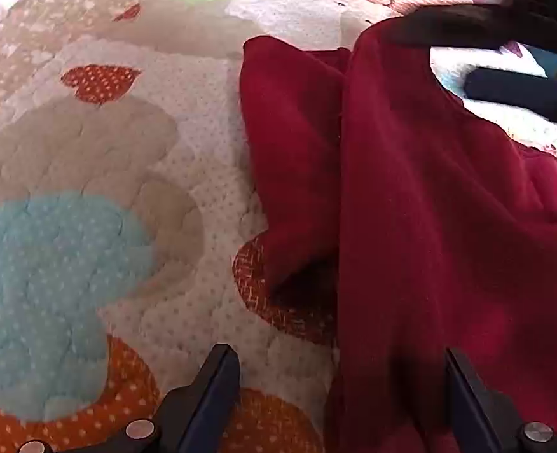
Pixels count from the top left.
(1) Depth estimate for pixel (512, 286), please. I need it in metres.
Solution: 0.159
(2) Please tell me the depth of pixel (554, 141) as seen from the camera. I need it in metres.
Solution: 0.373
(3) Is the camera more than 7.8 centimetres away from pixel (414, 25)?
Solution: yes
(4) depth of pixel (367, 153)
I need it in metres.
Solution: 0.152
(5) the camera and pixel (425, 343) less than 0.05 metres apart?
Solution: no
